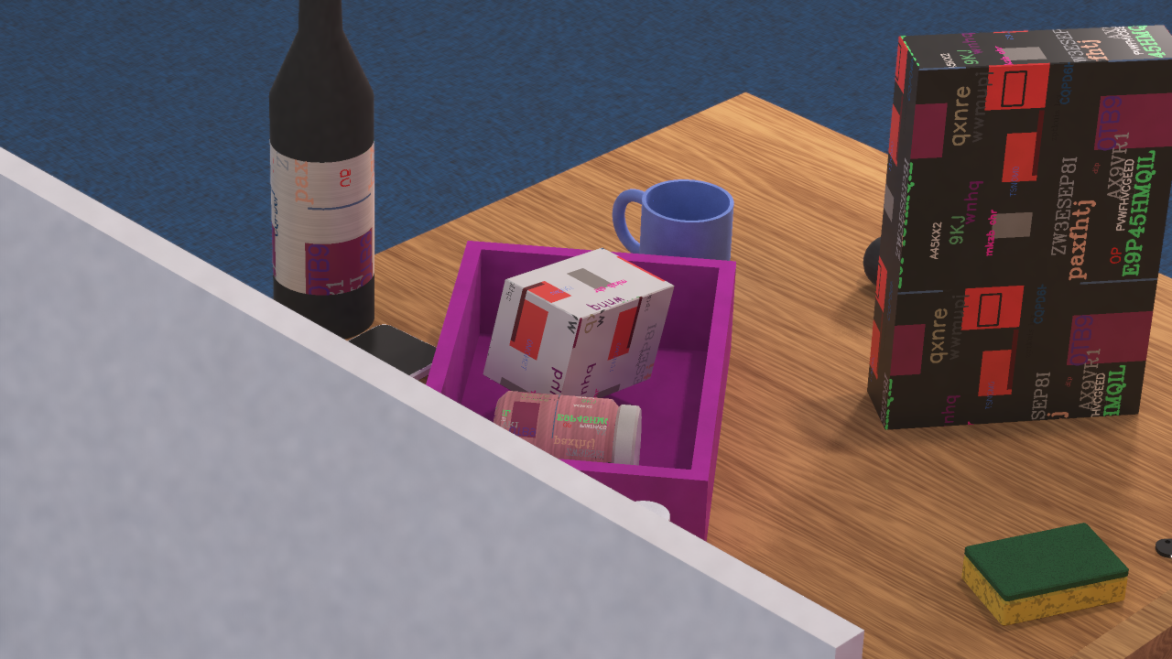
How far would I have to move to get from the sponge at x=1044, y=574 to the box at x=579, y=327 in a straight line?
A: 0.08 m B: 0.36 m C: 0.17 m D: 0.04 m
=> B
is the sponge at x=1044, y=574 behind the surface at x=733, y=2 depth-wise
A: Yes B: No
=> B
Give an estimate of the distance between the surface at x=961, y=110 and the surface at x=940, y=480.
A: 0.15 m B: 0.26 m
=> B
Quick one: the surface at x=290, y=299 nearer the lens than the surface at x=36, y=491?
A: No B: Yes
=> A
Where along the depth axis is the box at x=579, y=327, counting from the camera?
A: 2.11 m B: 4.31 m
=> A
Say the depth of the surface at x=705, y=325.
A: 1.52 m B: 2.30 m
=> B
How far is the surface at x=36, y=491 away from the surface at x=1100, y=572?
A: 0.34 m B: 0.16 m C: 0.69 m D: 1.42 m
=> C
